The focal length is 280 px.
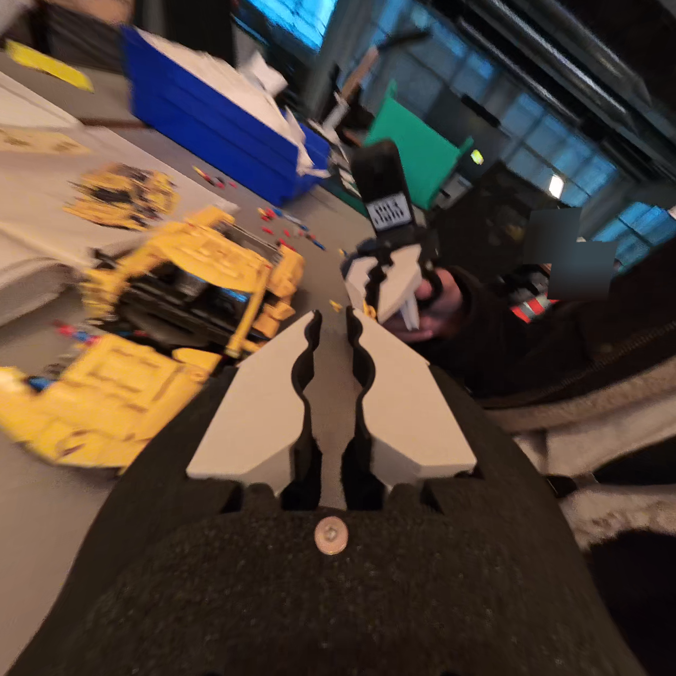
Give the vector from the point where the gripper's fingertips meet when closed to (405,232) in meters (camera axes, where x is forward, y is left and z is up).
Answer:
(0.134, -0.068, 0.092)

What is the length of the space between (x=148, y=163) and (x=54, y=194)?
6.59 inches

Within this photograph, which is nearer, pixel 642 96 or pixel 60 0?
pixel 60 0

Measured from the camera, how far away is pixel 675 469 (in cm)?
18.7

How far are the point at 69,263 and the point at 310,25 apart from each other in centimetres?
682.6

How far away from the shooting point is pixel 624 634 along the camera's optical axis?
15.2 cm

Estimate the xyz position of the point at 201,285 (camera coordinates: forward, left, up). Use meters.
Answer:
(0.230, 0.110, 0.043)

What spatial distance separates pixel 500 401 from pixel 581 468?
0.329 feet

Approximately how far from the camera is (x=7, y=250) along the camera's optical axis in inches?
6.75

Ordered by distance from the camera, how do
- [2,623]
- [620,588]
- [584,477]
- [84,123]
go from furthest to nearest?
[84,123], [584,477], [620,588], [2,623]

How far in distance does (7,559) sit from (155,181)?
0.39m

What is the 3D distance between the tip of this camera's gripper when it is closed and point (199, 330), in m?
0.10

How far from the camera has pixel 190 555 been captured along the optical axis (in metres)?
0.05

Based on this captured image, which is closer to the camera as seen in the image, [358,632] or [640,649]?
[358,632]

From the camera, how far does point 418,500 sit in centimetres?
6.0

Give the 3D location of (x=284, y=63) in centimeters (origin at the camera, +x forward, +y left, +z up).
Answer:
(477.2, 90.3, 462.4)

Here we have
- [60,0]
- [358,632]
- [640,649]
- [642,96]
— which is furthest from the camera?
[642,96]

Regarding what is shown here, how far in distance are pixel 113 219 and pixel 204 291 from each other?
0.14 meters

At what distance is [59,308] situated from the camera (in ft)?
0.64

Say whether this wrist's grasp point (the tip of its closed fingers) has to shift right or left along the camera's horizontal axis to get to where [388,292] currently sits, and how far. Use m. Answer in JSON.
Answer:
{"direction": "right", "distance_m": 0.036}

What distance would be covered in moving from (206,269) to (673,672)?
31.9 centimetres

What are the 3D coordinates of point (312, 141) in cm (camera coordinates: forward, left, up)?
(59.0, 5.4, 40.9)

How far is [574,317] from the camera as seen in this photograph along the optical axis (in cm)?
31.9

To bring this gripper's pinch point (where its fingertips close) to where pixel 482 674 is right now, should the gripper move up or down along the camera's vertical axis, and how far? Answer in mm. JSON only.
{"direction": "down", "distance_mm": 58}

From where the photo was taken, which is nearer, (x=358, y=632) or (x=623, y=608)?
(x=358, y=632)

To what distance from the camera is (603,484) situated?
220 millimetres

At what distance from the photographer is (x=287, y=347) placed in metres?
0.10
